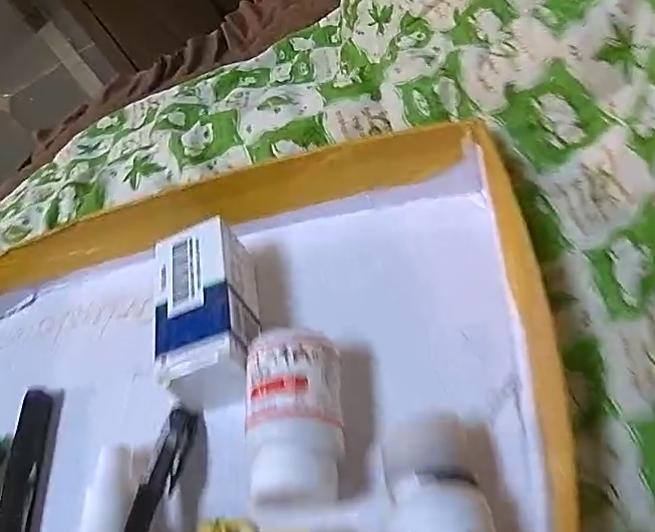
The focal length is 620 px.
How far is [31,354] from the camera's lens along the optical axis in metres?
0.32

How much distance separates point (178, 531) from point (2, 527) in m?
0.09

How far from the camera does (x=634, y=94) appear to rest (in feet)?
0.73

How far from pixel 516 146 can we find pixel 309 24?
30.2 centimetres

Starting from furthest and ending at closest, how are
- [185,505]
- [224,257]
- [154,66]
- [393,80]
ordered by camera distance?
[154,66], [393,80], [224,257], [185,505]

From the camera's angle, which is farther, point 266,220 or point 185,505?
point 266,220

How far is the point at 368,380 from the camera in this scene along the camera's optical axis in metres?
0.24

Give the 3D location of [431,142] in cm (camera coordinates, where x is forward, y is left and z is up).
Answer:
(26.6, -4.6, 5.5)

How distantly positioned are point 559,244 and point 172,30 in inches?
36.84

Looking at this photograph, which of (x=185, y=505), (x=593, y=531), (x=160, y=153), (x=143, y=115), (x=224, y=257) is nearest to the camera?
(x=593, y=531)

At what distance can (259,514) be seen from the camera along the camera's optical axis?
0.21 metres

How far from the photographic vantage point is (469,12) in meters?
0.32

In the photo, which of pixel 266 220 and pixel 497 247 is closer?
pixel 497 247

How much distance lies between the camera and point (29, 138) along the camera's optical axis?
117.2 centimetres

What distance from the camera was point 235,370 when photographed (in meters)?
0.23

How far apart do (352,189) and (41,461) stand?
19.7 cm

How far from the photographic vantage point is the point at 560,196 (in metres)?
0.26

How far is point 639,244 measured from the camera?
22.3 centimetres

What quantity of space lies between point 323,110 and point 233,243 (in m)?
0.09

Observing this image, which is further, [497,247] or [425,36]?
[425,36]

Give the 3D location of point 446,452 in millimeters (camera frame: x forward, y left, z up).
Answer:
(182, -38, -55)

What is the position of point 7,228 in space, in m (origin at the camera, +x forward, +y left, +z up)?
(0.349, 0.194, 0.032)

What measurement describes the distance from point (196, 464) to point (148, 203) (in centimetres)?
13.2
